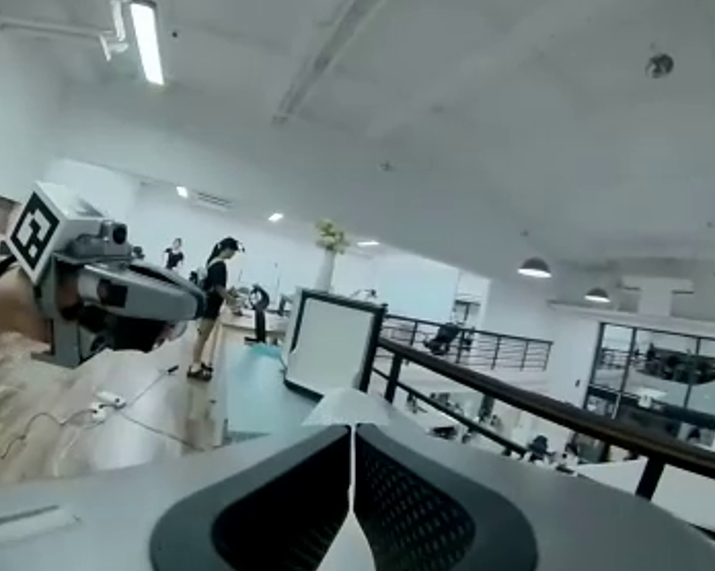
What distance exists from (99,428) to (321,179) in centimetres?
385.5

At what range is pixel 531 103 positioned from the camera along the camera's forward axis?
2842 mm

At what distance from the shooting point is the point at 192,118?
3484 mm

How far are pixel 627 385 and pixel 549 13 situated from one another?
7.627m

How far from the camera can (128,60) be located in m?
2.630

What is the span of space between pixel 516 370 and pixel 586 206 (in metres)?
3.609

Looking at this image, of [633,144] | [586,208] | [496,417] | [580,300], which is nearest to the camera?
[633,144]

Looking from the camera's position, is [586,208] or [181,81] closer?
[181,81]

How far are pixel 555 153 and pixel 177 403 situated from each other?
516.3 centimetres

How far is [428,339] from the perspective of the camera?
19.346 ft

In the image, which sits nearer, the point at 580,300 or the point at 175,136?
the point at 175,136

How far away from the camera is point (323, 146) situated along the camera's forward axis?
4.221 m

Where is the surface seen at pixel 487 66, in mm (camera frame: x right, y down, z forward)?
(1265, -2106, 2495)

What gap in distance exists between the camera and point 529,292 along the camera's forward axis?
231.74 inches

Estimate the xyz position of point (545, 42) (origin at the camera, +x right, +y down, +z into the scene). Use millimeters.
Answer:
(1609, -2062, 1986)

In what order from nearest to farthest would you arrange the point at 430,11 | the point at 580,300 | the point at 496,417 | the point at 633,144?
1. the point at 430,11
2. the point at 633,144
3. the point at 580,300
4. the point at 496,417

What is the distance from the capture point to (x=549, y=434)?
700.6 cm

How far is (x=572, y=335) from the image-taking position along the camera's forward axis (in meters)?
5.933

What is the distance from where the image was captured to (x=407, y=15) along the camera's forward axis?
6.917ft

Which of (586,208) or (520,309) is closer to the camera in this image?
(586,208)

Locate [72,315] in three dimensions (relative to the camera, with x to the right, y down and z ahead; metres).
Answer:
(-0.249, 0.028, 0.217)

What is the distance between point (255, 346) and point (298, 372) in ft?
2.873

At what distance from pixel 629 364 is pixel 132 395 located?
8720 millimetres
